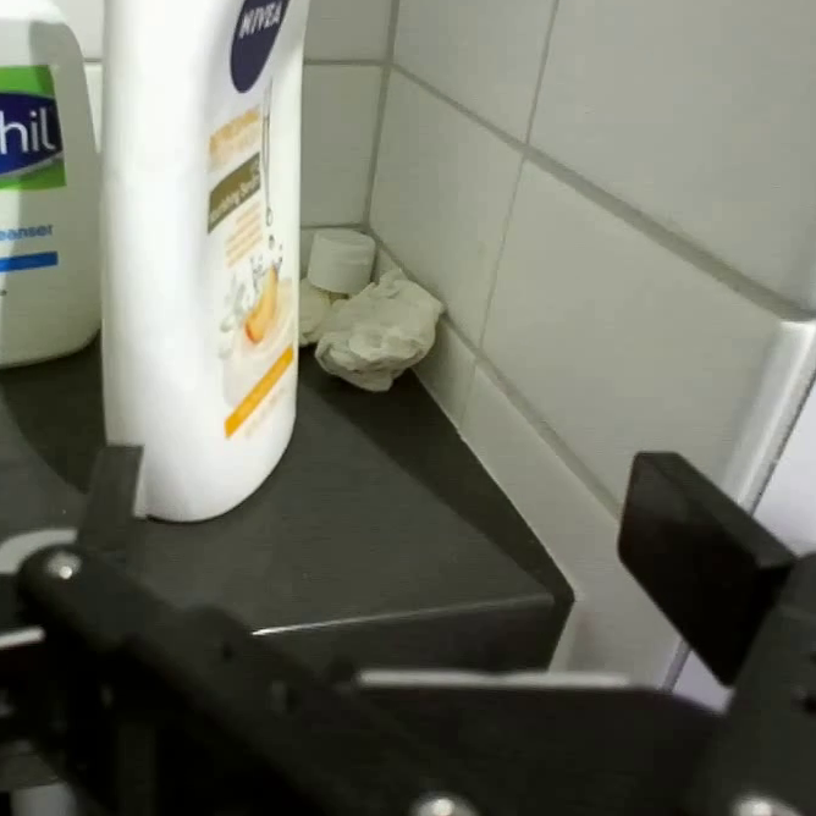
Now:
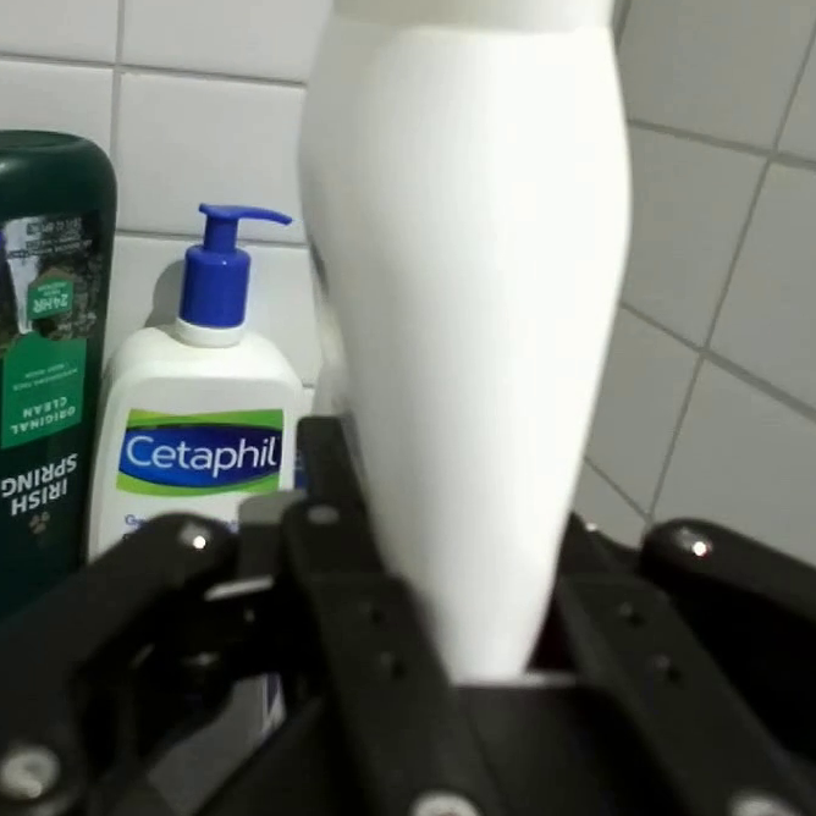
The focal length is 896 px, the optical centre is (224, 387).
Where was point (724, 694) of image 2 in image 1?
on the gripper
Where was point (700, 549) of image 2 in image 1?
on the gripper
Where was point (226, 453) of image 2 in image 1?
out of view
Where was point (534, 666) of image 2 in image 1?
on the gripper
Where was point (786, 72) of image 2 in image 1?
out of view
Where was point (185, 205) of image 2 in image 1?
out of view
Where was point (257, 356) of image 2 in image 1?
out of view
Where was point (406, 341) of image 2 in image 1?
out of view
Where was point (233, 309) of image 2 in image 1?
out of view
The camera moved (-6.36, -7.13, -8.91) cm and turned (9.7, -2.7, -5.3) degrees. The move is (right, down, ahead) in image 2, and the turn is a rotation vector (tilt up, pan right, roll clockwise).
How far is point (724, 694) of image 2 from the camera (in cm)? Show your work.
Match in image 1: it moves with the camera, so can't triangulate
Depth ≈ 8.4 cm
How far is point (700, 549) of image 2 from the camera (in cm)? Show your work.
Match in image 1: it moves with the camera, so can't triangulate
Depth ≈ 11.8 cm
